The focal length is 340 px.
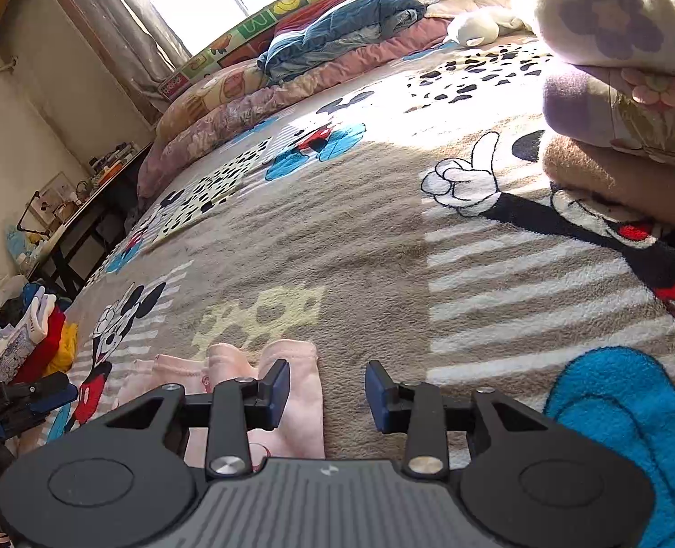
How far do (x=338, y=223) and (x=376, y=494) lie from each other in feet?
0.87

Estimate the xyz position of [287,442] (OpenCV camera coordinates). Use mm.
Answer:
(-24, 83, 151)

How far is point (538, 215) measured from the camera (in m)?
0.19

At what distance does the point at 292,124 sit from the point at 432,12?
566 mm

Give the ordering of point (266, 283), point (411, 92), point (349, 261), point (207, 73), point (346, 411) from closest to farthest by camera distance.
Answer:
point (346, 411) → point (349, 261) → point (266, 283) → point (411, 92) → point (207, 73)

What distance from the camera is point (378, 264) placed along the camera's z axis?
0.775 feet

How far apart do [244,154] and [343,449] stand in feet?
2.47

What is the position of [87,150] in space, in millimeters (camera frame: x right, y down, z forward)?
(-1622, -833, 1647)

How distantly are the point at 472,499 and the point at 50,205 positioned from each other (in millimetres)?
2233

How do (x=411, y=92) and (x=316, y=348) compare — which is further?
(x=411, y=92)

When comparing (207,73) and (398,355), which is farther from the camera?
(207,73)

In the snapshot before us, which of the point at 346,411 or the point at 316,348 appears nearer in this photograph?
the point at 346,411

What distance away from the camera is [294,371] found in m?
0.19

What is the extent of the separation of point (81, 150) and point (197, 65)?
3.651 ft

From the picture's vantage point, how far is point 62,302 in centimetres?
111.7

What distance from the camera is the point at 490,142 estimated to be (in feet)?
0.91

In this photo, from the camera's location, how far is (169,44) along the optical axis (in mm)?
1163

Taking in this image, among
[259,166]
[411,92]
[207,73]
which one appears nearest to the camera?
[411,92]

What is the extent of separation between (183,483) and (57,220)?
211.4 cm

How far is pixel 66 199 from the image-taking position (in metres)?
1.54

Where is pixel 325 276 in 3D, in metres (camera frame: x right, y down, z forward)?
(-0.009, 0.002, 0.257)

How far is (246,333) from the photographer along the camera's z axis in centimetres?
25.8

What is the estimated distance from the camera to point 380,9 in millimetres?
773
